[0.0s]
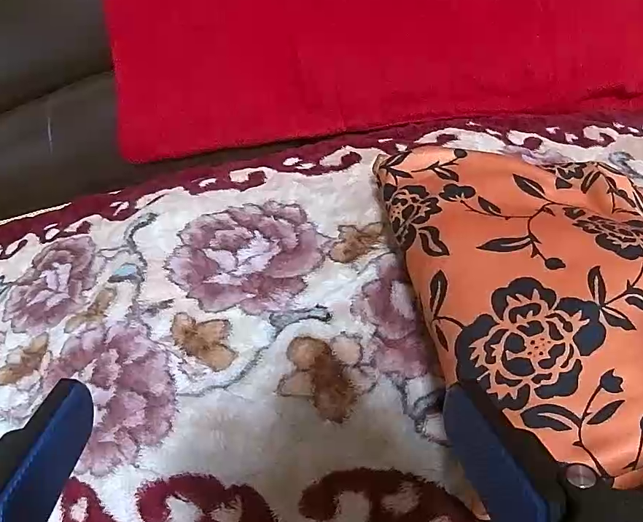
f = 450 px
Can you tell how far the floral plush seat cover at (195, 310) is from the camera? 339 millimetres
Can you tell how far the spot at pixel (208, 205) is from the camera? 434 millimetres
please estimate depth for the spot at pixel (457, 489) 221 millimetres
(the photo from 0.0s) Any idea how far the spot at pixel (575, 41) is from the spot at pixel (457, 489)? 565 millimetres
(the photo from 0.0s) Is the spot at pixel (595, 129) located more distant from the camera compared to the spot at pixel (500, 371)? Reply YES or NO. YES
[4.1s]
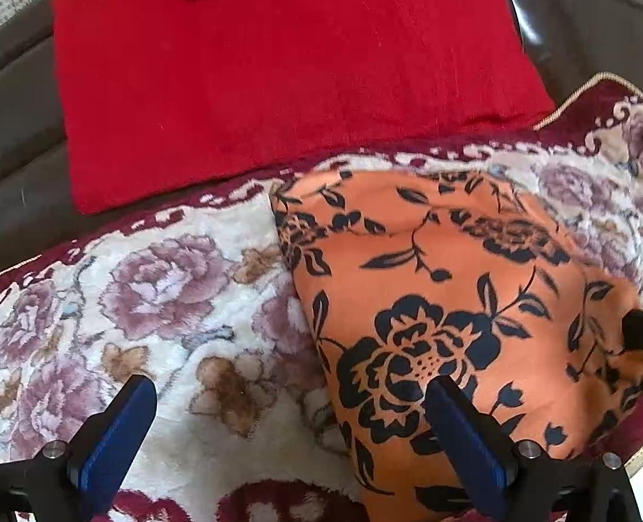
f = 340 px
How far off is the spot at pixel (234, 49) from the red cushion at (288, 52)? 83 millimetres
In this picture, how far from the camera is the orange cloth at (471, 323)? 154 millimetres
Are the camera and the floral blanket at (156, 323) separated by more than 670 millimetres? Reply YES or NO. NO
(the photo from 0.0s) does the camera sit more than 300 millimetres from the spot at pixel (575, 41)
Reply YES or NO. YES
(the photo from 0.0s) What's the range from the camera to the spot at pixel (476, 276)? 242 millimetres
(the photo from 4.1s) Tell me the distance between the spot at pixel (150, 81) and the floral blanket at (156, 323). 373 millimetres
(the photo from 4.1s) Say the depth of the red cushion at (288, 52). 438 millimetres
